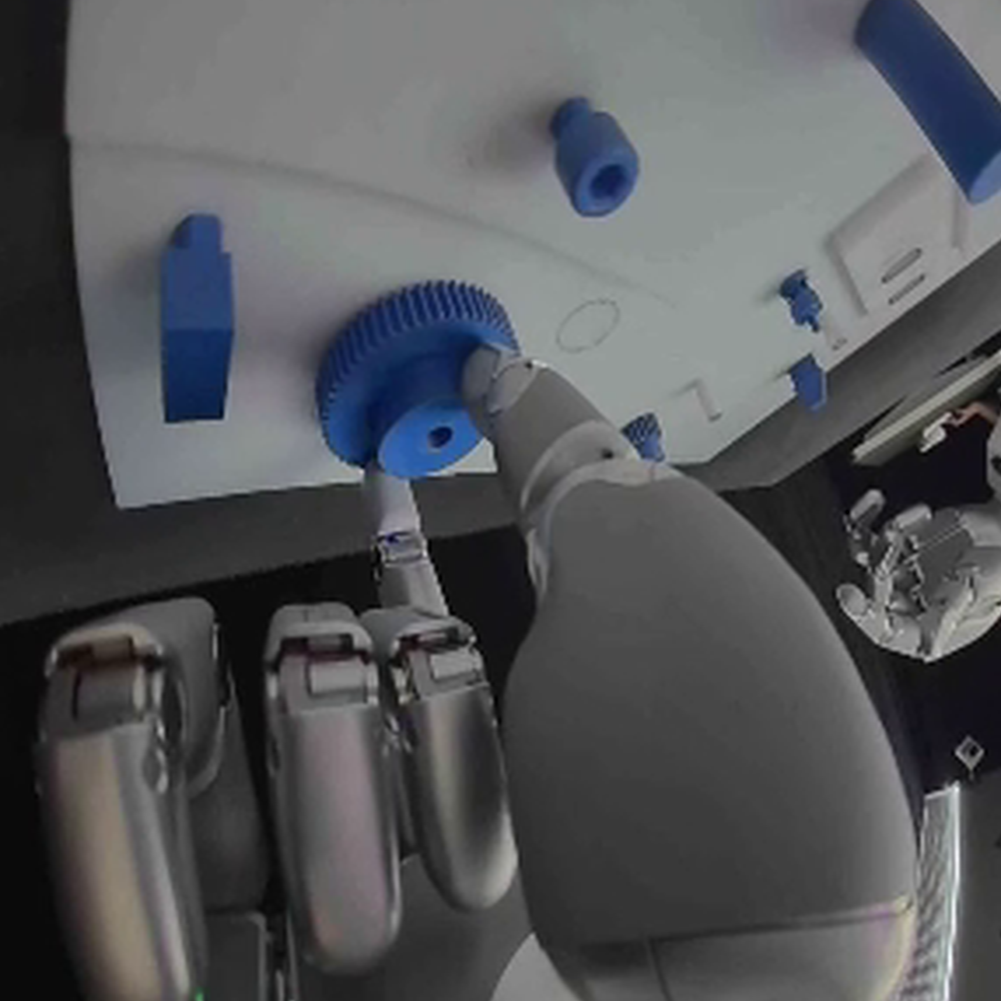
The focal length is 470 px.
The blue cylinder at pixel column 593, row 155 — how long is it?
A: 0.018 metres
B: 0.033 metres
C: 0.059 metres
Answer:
A
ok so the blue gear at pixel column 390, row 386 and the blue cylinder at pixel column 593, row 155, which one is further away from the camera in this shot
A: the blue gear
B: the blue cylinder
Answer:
A
